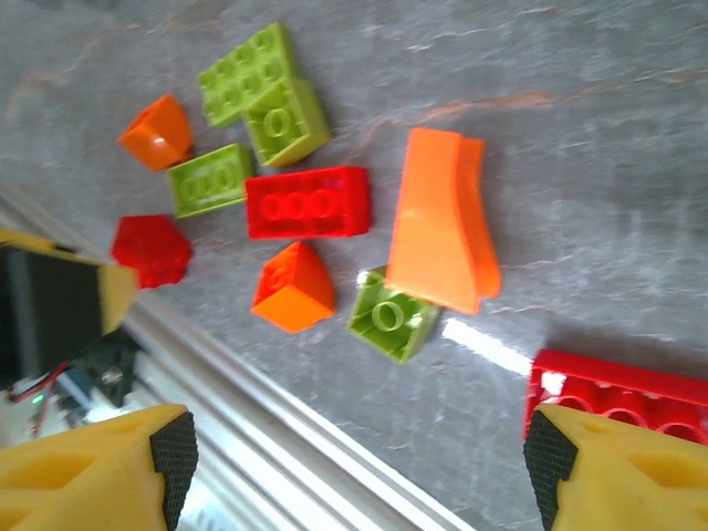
### Which way, left or right, should the orange lego at (x=444, y=264) be dragged across the image to reach the red lego at (x=315, y=204)?
left

### Is the red lego at (x=315, y=204) more than 0.07 m in width? Write 1 for yes and 0 for no.
0

### Which vertical direction in the frame gets the red lego at (x=315, y=204) over to the green lego at (x=394, y=321)?
down

### Along the camera's axes, how far is it from the orange lego at (x=444, y=264) to the green lego at (x=394, y=321) in each of left/right, up/down and forward/back? (Unit: m)
left by 0.016, down by 0.025, forward by 0.029

